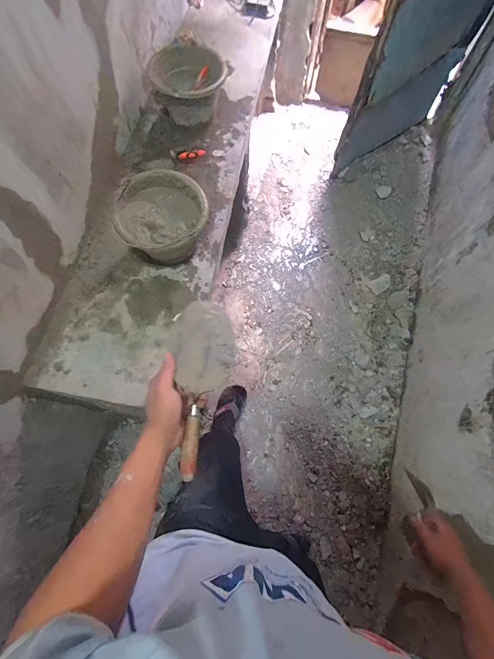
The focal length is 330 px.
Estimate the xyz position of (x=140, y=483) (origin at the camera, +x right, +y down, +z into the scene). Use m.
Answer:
(-0.132, 0.192, 0.407)

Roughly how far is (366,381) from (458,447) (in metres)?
0.539

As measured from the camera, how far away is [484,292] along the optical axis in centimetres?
102.4

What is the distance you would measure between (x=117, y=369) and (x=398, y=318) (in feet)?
4.109

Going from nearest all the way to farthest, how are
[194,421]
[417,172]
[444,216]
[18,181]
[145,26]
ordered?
[194,421] → [18,181] → [145,26] → [444,216] → [417,172]

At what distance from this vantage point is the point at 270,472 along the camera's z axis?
1.327 metres

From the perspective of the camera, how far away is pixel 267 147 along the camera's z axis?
1.901 meters

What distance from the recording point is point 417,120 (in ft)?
6.041

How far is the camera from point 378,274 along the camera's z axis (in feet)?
5.294

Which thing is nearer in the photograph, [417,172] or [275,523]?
[275,523]

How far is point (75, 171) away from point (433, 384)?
4.280 ft

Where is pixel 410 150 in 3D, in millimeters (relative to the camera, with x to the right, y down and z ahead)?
(941, -1029, 1881)

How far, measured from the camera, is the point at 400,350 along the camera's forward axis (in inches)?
57.83

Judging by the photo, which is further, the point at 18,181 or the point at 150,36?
the point at 150,36

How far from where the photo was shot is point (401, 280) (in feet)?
5.188

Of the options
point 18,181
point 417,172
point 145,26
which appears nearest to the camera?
point 18,181

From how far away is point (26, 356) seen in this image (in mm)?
856

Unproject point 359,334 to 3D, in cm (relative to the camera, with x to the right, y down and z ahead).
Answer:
(52.4, 2.2, 151.9)

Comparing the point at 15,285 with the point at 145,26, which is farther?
the point at 145,26

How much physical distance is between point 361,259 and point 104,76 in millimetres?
1282

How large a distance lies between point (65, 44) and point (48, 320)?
686 millimetres

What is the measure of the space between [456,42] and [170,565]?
216.3 cm

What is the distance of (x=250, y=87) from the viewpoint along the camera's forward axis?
1.259 m
